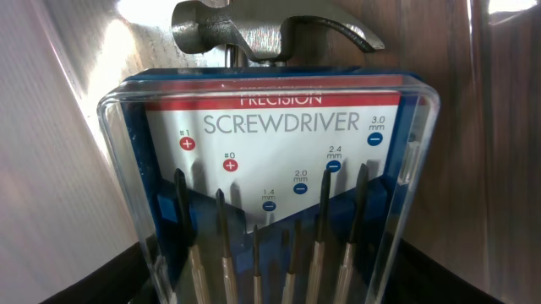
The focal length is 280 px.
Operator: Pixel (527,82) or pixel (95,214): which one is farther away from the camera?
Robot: pixel (95,214)
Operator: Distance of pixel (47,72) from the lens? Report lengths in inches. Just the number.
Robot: 4.9
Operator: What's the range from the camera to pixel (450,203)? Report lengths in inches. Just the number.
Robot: 4.3
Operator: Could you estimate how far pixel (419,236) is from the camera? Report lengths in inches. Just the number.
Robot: 4.6
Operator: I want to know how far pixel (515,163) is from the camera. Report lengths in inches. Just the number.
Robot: 4.0
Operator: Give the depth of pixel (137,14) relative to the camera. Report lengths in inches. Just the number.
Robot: 4.3
